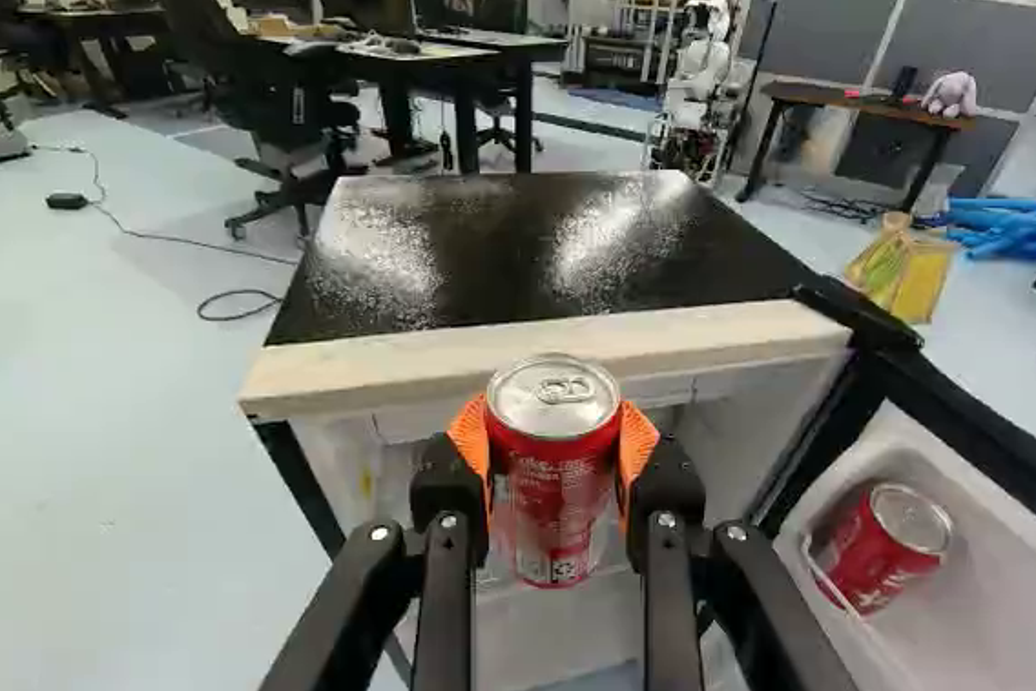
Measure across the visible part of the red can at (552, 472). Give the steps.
Real size ≈ 10.8 cm
Opposite edges: (552, 354), (552, 586)
Size in the image = 586 − 354 = 232 px
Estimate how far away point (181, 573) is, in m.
0.896
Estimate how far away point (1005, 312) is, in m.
1.960
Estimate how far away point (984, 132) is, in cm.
247.1
